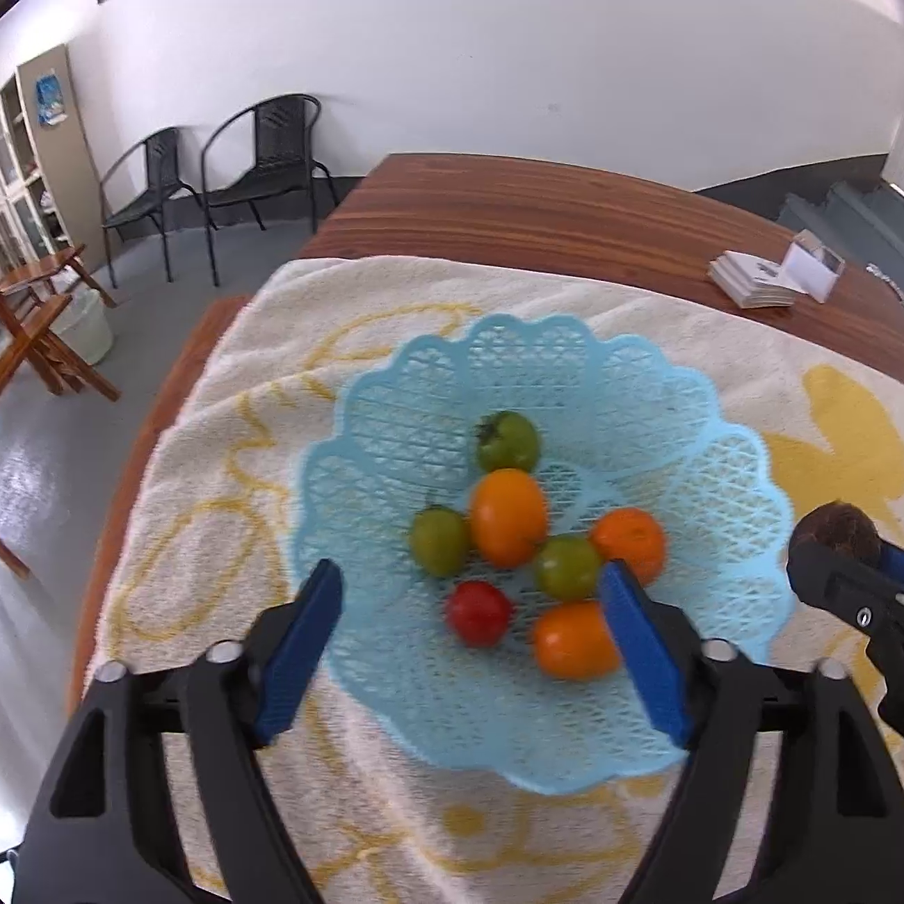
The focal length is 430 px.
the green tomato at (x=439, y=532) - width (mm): 26
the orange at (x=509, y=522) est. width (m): 0.034
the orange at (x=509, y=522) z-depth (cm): 17.6
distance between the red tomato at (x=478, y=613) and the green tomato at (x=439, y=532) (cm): 3.8
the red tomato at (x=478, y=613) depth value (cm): 16.2
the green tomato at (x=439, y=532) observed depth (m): 0.179
